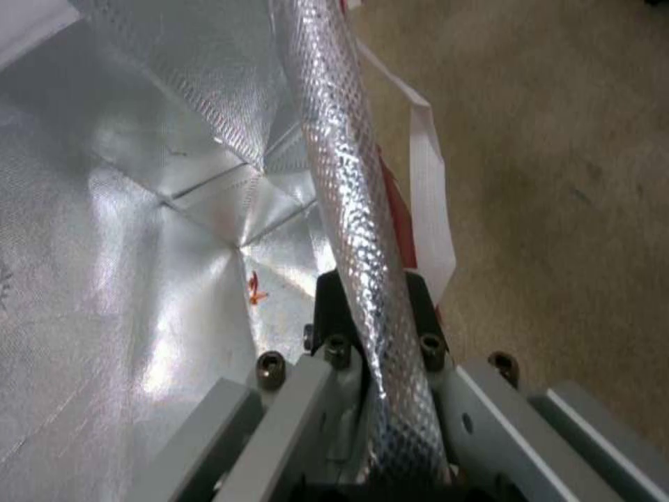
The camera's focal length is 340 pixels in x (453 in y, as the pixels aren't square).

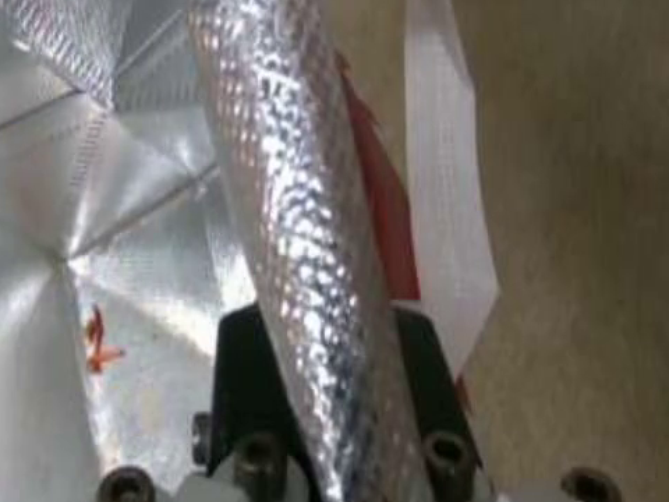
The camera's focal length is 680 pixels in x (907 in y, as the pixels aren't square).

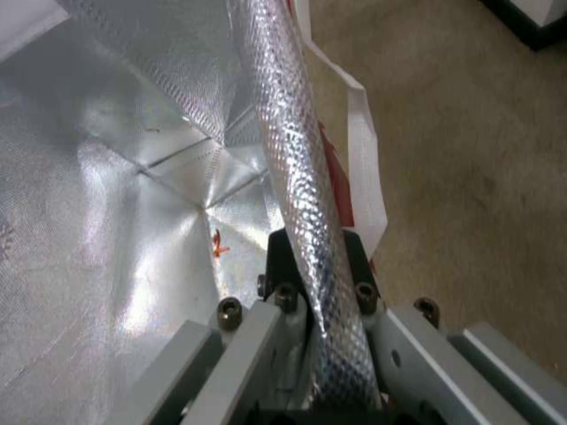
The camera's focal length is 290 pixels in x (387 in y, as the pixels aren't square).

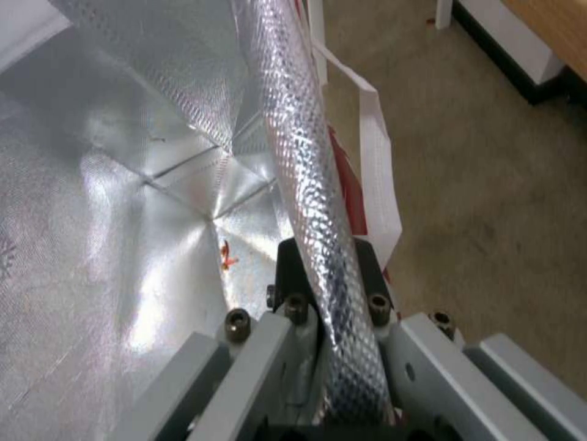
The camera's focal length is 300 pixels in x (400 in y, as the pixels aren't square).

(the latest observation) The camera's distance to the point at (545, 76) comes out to 908 mm.
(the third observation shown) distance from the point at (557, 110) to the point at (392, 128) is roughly 419 mm
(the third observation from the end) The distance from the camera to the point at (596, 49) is 828 mm.
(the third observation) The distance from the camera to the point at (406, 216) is 728 mm.
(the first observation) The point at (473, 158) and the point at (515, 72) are 220 mm apart.
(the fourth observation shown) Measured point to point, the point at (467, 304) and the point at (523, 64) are 660 mm apart.
